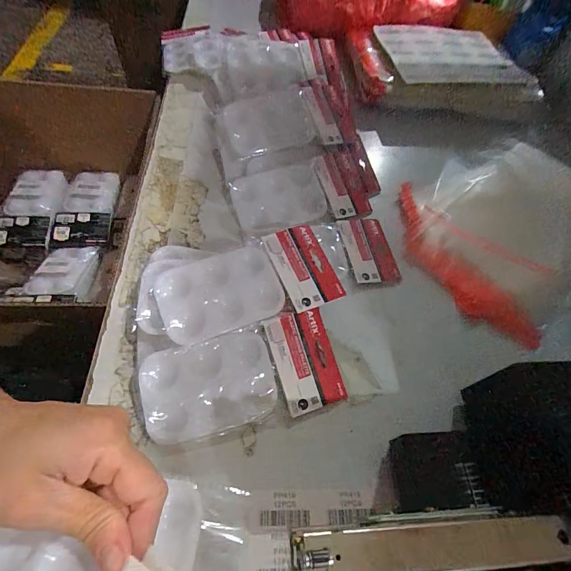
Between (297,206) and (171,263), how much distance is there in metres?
0.185

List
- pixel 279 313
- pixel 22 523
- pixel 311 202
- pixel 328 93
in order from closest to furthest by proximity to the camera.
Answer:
pixel 22 523, pixel 279 313, pixel 311 202, pixel 328 93

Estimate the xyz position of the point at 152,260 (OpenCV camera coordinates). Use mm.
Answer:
(-146, -28, 380)

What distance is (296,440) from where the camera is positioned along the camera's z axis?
0.335m

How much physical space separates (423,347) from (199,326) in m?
0.255

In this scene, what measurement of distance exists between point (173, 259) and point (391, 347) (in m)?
0.266

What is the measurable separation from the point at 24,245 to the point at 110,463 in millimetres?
641

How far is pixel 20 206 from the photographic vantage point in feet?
2.178

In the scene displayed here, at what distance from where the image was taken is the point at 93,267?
23.91 inches

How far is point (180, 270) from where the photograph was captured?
1.197 ft

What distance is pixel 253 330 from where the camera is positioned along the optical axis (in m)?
0.350

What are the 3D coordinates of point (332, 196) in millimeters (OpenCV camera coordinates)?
(65, -124, 477)

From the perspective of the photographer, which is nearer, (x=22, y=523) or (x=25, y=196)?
(x=22, y=523)

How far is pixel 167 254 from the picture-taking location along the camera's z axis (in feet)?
1.291

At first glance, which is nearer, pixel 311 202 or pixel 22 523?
pixel 22 523

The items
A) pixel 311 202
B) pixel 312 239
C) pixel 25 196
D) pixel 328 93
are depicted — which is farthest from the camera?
pixel 25 196

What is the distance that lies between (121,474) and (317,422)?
21.4 centimetres

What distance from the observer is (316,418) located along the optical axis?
0.343m

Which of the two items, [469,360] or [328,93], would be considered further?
[328,93]

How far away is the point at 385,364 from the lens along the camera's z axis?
38.3 cm

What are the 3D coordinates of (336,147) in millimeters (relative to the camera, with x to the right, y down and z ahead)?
(74, -201, 501)

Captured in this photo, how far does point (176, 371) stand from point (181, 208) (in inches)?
9.49

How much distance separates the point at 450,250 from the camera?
0.463 metres
